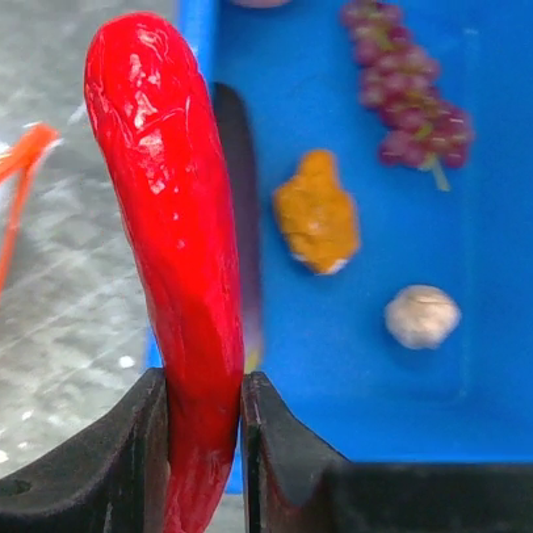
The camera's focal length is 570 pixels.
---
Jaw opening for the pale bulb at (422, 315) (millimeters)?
Best guess: 46 mm.
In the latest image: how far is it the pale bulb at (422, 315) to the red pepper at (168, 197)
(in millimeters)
It's about 314 mm.
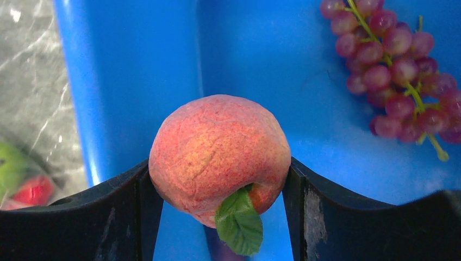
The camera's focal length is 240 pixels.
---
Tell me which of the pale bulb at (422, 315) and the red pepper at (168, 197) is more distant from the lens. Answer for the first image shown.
The pale bulb, it's more distant.
